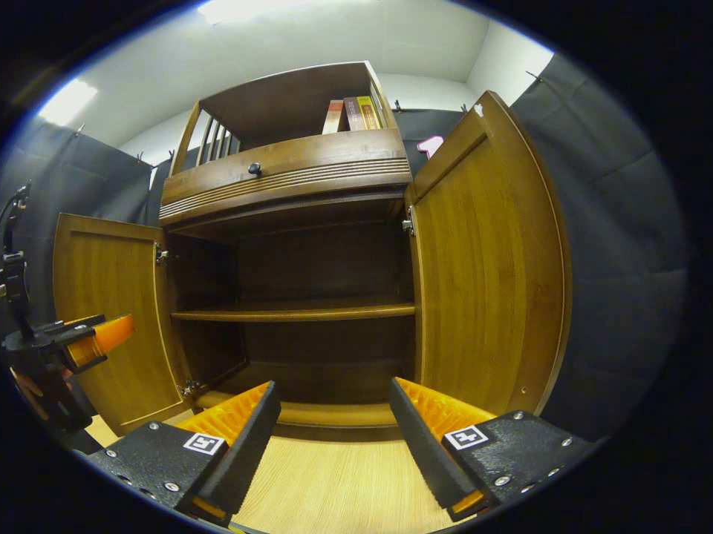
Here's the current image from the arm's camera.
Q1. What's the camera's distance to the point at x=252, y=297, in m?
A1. Roughly 0.787 m.

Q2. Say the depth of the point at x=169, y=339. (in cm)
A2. Roughly 40.2 cm.

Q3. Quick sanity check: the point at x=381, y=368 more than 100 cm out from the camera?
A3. No.

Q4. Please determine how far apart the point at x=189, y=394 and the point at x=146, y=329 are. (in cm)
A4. Roughly 23.6 cm.

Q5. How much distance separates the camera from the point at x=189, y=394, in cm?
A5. Roughly 40.7 cm.

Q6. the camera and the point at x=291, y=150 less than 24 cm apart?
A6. No.

